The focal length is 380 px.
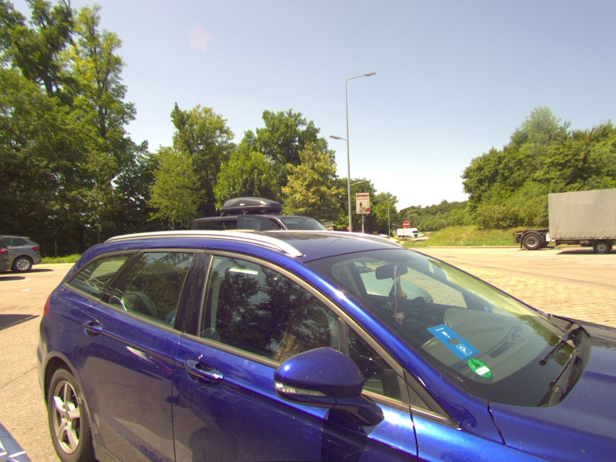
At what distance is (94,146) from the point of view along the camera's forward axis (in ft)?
96.8

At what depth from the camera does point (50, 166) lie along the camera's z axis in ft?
79.0

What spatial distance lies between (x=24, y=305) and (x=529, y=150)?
48617mm

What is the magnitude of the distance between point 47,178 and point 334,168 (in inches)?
750

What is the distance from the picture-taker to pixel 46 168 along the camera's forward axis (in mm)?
24260

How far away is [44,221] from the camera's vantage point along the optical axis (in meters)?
25.8

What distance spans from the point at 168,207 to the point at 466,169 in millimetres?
37499

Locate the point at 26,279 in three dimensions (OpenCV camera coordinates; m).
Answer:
(-10.18, 1.70, 13.44)

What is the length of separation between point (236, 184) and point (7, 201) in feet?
54.7

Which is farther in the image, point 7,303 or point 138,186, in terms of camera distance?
point 138,186

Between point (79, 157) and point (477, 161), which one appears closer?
point (79, 157)

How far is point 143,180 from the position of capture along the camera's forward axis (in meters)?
37.3

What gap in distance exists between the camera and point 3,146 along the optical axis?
1030 inches

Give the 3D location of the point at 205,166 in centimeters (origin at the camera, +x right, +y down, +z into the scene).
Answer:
(-1350, -825, 4958)

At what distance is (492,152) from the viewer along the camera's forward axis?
161ft

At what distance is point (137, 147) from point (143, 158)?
16.0 feet

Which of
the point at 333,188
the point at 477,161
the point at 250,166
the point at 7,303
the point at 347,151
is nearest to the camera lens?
the point at 7,303

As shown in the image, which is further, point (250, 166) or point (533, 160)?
point (533, 160)

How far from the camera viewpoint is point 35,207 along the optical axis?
27.2 m

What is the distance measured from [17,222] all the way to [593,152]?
49.4 metres

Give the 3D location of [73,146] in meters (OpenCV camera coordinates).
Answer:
(-17.76, -6.25, 28.26)

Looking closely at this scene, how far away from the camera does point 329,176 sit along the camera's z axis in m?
24.4

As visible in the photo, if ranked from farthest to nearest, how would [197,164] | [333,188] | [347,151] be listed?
1. [197,164]
2. [347,151]
3. [333,188]
